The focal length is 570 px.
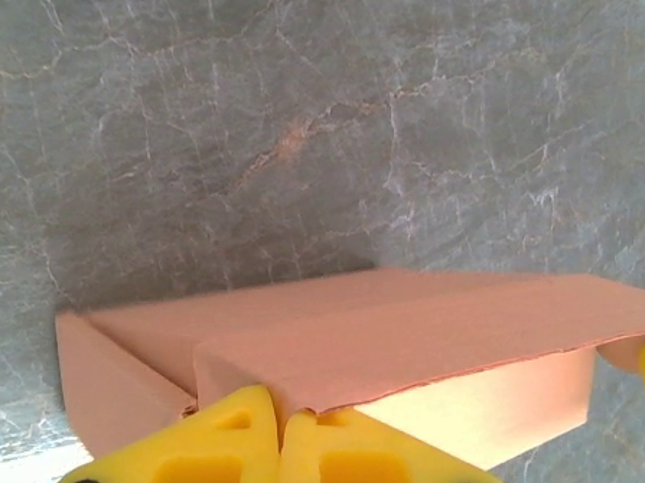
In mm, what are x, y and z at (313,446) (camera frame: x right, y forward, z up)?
(-1, 73, -26)

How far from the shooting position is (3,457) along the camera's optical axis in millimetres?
186

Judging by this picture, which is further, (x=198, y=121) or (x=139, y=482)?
(x=198, y=121)

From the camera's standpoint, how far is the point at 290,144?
0.782ft

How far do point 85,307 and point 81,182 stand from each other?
4.4 centimetres

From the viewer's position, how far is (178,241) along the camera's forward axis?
21.3 cm

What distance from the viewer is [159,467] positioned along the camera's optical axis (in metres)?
0.07

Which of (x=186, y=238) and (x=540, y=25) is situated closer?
(x=186, y=238)

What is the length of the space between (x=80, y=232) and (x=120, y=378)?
0.214 ft

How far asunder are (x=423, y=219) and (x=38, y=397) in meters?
0.20

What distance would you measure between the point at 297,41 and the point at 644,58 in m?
0.32

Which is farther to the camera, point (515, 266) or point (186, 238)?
point (515, 266)

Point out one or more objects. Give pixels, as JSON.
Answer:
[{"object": "box", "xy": [393, 340]}]

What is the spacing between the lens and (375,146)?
270mm

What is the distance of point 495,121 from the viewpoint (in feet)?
1.07

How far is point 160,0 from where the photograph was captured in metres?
0.19

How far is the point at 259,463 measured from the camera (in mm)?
69

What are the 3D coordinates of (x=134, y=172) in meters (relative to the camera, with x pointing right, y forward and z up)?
(-0.067, 0.197, 0.025)
